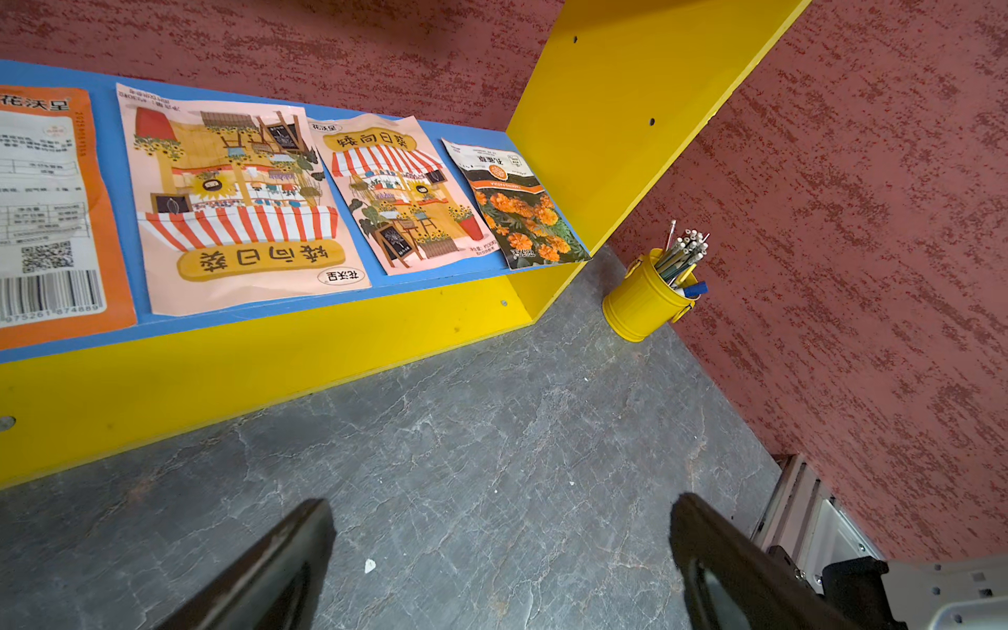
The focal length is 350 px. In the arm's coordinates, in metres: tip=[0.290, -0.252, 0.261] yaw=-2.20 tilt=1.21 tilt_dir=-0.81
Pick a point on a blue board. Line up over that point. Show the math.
Blue board: at (103, 103)
Going straight down, the gripper lands at: (358, 590)
Gap right in the image: about -0.236 m
Gap up in the image: about 0.221 m
Image right, in the arm's axes = (cos(yaw), sin(yaw)) = (cos(-2.20), sin(-2.20)) = (-0.589, -0.808)
Image up, in the arm's axes = (-sin(yaw), cos(yaw)) = (0.808, -0.589)
Move = gap right * image right + gap up * image up = -0.236 * (-0.589, -0.808) + 0.221 * (0.808, -0.589) = (0.318, 0.061) m
Target = tip + move = (0.290, -0.252) + (0.318, 0.061) = (0.608, -0.191) m
Length of the move = sqrt(0.318^2 + 0.061^2) = 0.324 m
Already lined up (within 0.02 m)? 0.324 >= 0.02, so no
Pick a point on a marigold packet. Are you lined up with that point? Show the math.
Marigold packet: at (537, 239)
Going straight down, the gripper lands at: (358, 590)
Gap right in the image: about 0.087 m
Gap up in the image: about 0.260 m
Image right, in the arm's axes = (cos(yaw), sin(yaw)) = (cos(-2.20), sin(-2.20)) = (-0.589, -0.808)
Image up, in the arm's axes = (-sin(yaw), cos(yaw)) = (0.808, -0.589)
Move = gap right * image right + gap up * image up = 0.087 * (-0.589, -0.808) + 0.260 * (0.808, -0.589) = (0.159, -0.223) m
Target = tip + move = (0.290, -0.252) + (0.159, -0.223) = (0.449, -0.475) m
Length of the move = sqrt(0.159^2 + (-0.223)^2) = 0.274 m
Lined up (within 0.02 m)? 0.274 >= 0.02, so no
